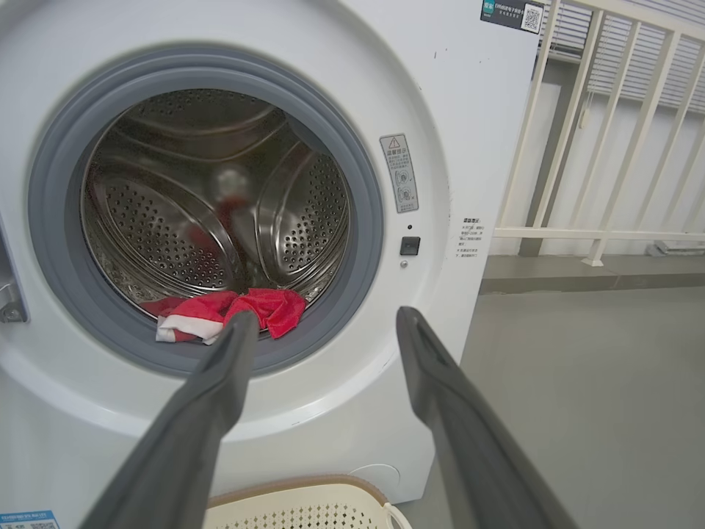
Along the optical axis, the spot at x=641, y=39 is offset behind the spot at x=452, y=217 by 102cm.
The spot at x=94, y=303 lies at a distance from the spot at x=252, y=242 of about 39cm.
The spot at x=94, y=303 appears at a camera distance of 34cm.
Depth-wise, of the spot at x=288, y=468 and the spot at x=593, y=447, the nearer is the spot at x=288, y=468.
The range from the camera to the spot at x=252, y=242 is 72cm.
